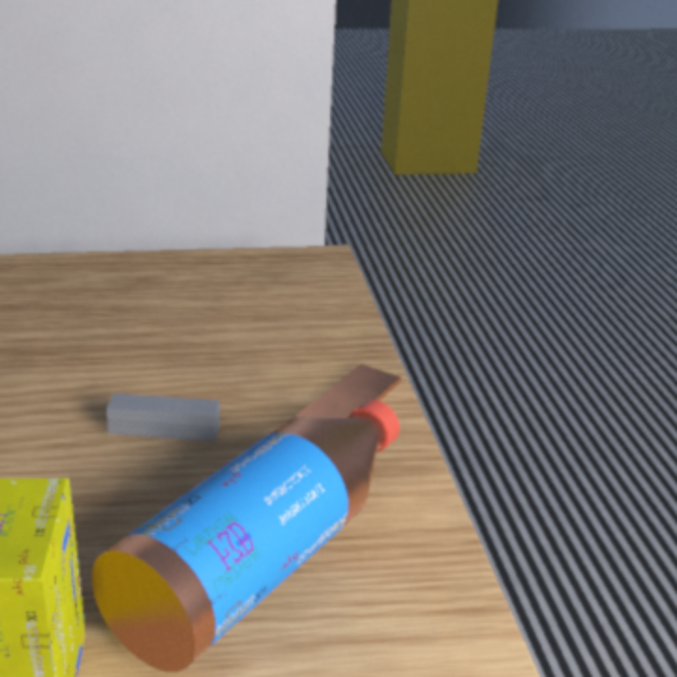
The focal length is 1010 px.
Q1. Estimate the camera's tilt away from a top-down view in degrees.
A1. 62

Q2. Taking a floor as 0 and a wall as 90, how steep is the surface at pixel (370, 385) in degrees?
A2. 0

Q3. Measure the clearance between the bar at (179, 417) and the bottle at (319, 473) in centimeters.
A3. 7

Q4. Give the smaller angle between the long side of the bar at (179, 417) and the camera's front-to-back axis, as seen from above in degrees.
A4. 89

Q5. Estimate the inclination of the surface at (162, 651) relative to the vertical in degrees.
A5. 0

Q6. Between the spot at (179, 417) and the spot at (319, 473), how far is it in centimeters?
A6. 15

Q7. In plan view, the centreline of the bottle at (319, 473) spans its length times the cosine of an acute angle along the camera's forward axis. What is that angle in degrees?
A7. 32

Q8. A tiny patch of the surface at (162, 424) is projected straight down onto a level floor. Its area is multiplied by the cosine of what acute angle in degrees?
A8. 90

